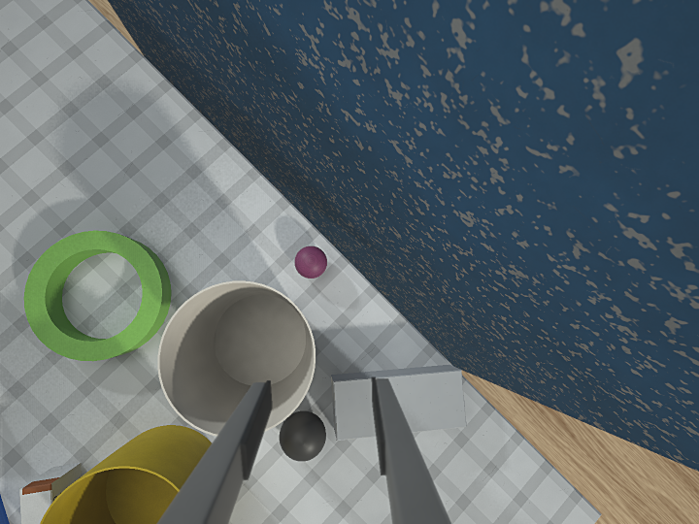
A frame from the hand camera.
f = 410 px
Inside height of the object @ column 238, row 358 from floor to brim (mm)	124
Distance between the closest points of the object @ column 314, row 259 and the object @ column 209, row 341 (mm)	25
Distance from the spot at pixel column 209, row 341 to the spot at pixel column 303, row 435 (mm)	111
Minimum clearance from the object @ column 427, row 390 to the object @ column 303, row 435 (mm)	8
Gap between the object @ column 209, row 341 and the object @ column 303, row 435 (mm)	26
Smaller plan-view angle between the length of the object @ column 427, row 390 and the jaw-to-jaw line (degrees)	2
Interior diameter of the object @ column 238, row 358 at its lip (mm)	90
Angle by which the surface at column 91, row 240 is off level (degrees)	0
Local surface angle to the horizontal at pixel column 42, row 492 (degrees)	0
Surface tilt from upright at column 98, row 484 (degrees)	1
